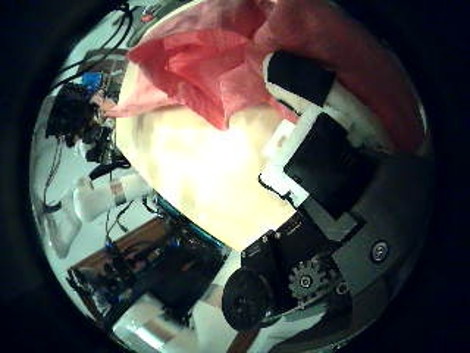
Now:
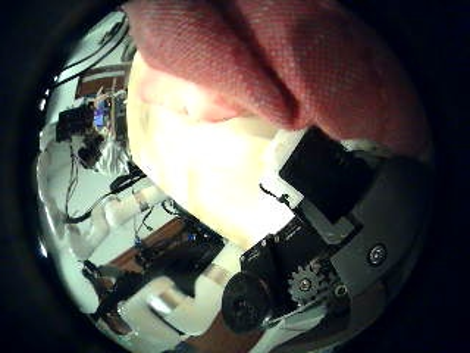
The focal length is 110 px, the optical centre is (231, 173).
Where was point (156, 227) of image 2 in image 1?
[132, 227]
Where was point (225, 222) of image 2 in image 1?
[237, 227]
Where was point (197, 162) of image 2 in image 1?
[211, 135]
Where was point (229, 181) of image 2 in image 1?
[262, 163]
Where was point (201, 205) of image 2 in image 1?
[203, 201]
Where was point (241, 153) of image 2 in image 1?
[290, 123]
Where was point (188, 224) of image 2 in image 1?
[175, 227]
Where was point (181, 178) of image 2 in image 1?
[177, 161]
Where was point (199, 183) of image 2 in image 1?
[206, 167]
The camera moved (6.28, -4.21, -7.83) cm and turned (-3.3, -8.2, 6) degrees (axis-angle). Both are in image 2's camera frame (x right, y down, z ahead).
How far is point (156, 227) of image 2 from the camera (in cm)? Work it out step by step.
Match in image 1: (132, 227)
Lens distortion: too large to triangulate
Depth ≈ 136.9 cm
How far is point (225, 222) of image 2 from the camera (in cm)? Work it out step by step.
Match in image 1: (237, 227)
Lens distortion: small
With the camera's turn undone = (237, 227) rotated by (3.3, 8.2, -6) degrees = (258, 219)
Parallax in x = 258 - 225 = 33 px
Pixels from centre = 258 - 231 = 27 px
Depth = (focal length · move right - pixels from centre · move ahead) / parallax = (110 · 6.28 - 27 · (-7.83)) / 33 = (690.8 - (-211.41)) / 33 = 902.21 / 33 = 27.3 cm
